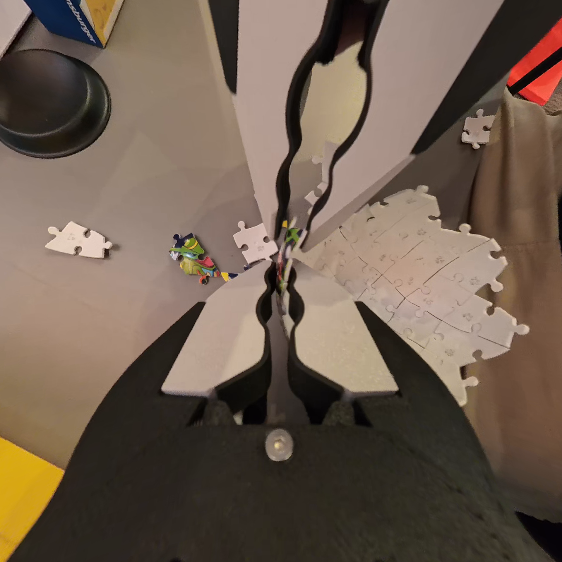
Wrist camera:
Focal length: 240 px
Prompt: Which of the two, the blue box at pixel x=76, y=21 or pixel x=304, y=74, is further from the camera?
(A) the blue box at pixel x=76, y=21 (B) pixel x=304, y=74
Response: (A)

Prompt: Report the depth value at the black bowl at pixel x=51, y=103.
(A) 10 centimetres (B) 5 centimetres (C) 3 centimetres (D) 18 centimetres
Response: (D)

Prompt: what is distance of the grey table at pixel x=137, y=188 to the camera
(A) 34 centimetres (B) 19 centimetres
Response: (B)

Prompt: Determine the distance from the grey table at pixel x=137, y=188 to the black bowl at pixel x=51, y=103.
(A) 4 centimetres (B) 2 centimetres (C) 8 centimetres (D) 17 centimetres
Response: (C)

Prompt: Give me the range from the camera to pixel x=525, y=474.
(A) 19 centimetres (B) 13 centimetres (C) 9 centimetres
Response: (A)

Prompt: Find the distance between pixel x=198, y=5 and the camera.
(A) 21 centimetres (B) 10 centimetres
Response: (A)

